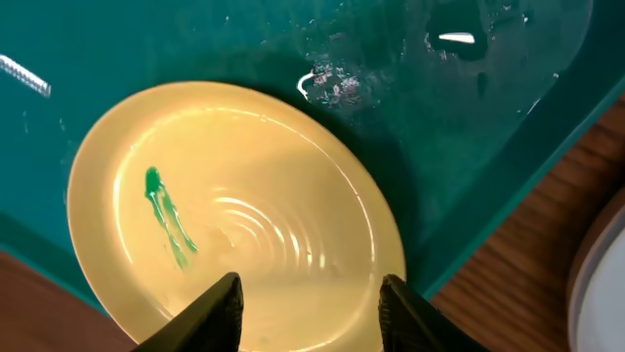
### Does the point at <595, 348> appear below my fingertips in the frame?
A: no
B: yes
B

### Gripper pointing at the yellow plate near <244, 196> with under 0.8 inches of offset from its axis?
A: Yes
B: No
B

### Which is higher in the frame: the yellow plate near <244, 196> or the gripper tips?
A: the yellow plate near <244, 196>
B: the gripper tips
A

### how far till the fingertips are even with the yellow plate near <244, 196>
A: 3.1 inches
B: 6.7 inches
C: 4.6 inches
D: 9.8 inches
A

